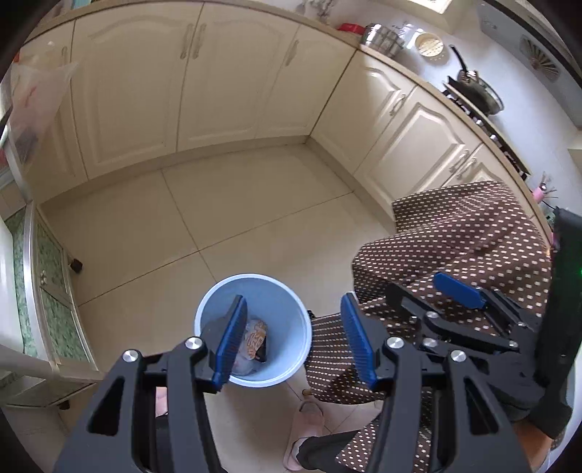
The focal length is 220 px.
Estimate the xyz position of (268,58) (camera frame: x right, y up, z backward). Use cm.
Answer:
(-10.1, 76.8, -69.7)

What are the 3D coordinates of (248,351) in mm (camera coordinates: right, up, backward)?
(-125, -309, -578)

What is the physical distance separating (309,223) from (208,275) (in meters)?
0.511

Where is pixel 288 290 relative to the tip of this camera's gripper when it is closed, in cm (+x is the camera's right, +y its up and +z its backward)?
(-0.8, -7.0, -36.1)

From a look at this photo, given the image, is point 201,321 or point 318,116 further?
point 318,116

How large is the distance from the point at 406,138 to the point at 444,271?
3.112 ft

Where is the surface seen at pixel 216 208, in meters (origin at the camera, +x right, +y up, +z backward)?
(-0.308, 0.142, -0.869)

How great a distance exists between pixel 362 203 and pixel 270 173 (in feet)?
1.854

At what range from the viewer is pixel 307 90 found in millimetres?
984

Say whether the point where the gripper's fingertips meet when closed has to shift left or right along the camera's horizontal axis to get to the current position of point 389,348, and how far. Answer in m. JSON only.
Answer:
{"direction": "right", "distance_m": 0.037}

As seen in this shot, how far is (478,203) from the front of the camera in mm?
267

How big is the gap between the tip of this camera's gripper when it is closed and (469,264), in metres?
0.231

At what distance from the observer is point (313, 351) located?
1.458 ft

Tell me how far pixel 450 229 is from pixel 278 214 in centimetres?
76.7

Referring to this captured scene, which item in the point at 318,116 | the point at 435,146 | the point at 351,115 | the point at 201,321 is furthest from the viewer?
the point at 318,116

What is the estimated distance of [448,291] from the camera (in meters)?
0.168

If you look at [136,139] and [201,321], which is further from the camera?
[136,139]

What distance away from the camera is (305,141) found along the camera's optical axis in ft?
4.574

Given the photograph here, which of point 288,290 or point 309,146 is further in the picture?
point 309,146

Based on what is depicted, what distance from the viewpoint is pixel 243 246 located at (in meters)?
0.824

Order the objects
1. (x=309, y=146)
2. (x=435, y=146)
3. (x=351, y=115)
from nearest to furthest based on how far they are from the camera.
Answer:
1. (x=435, y=146)
2. (x=351, y=115)
3. (x=309, y=146)

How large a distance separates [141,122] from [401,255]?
92.4cm

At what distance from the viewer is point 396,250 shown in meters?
0.379

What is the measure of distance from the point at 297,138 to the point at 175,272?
108.7 centimetres

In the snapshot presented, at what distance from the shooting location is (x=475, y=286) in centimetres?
18.7

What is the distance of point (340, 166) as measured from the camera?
4.238 feet

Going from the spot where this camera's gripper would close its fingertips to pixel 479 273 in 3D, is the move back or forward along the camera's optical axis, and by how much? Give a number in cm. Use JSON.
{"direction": "forward", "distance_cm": 5.7}
